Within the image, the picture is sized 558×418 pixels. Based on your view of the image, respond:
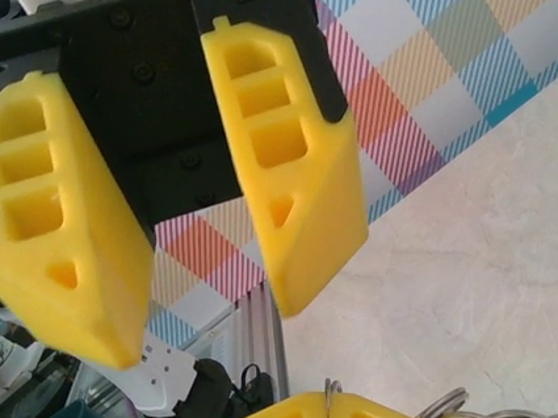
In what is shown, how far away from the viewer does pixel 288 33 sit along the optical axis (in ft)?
0.392

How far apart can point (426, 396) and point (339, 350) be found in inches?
6.06

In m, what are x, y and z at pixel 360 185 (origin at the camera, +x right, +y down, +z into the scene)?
(0.017, -0.005, 0.109)

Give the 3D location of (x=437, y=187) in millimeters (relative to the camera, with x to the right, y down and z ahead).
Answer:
(225, -31, 717)

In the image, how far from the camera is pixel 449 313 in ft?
1.793

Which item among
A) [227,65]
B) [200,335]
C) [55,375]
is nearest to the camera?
[227,65]

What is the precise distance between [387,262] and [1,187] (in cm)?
61.8

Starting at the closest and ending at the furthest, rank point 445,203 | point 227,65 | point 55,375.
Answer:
1. point 227,65
2. point 445,203
3. point 55,375

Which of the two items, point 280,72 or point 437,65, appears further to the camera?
point 437,65

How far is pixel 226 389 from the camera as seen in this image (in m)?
0.575

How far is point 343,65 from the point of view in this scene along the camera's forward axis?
0.727 metres

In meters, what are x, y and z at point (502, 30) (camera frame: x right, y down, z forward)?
(0.320, -0.256, 0.723)

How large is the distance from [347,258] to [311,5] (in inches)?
3.16

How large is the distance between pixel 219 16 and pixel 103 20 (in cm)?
3.2

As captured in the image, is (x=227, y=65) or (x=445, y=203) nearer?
(x=227, y=65)

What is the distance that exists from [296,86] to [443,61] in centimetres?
69.4

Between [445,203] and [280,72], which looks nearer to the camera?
[280,72]

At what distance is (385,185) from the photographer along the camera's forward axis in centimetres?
82.1

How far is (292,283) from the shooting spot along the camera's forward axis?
9.5 centimetres

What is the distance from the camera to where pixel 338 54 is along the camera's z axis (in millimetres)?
720

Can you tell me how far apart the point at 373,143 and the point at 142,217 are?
26.28 inches

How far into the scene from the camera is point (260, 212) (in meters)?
0.097

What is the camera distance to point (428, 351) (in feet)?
1.740
